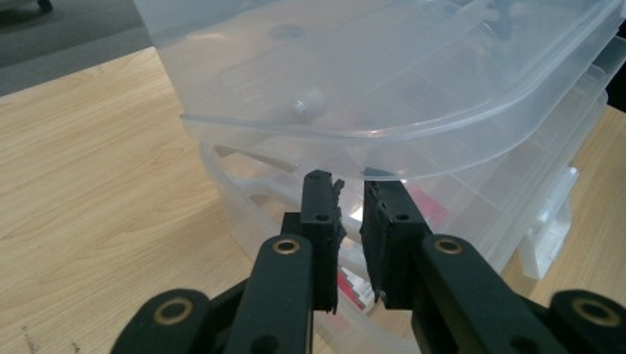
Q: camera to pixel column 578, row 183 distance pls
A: 35.8 cm
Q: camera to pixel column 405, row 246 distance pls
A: 8.0 cm
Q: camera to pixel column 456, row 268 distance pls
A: 6.5 cm
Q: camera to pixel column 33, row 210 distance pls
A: 27.3 cm
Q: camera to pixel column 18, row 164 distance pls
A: 29.8 cm
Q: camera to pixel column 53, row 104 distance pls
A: 34.9 cm
